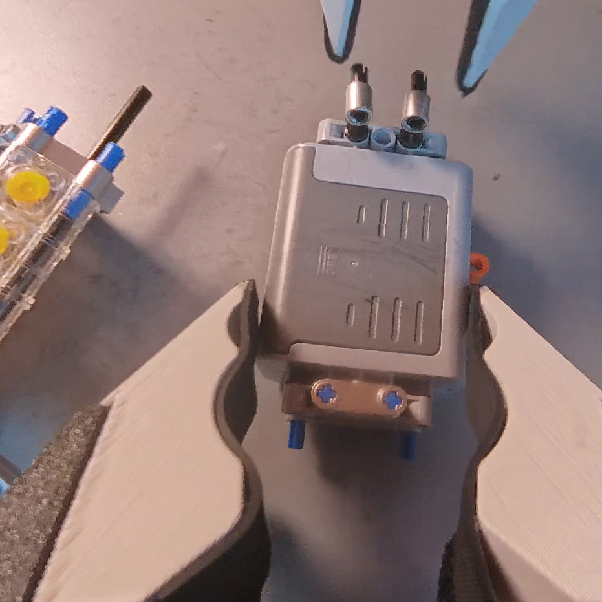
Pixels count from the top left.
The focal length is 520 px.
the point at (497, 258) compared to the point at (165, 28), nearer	The point at (497, 258).
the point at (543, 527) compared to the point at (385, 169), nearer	The point at (543, 527).
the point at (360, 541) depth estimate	144 millimetres.
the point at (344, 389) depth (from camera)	130 millimetres.
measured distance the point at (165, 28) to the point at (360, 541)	194 millimetres.
